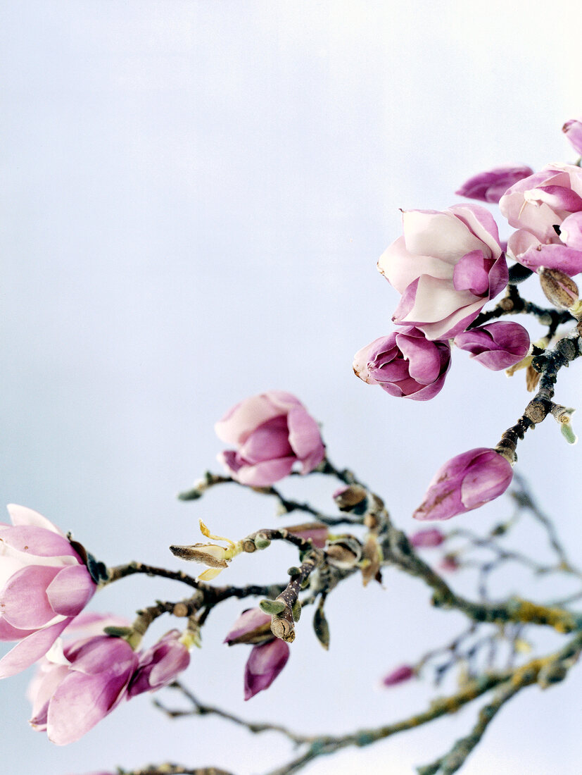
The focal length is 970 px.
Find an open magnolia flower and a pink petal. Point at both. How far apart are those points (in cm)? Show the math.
Open magnolia flower: at (444, 268), depth ≈ 52.9 cm
Pink petal: at (264, 472), depth ≈ 56.0 cm
Gap in the image plane ≈ 15.1 cm
Depth gap = 56.0 - 52.9 = 3.1 cm
Total distance = sqrt(gap in the image plane^2 + depth gap^2) = sqrt(15.1^2 + 3.1^2) = 15.4 cm
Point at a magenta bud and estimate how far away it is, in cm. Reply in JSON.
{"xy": [269, 439], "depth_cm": 56.8}
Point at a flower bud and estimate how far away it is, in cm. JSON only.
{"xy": [465, 483], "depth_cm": 50.5}
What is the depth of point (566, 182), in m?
0.499
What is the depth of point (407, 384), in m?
0.518
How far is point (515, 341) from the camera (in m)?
0.515
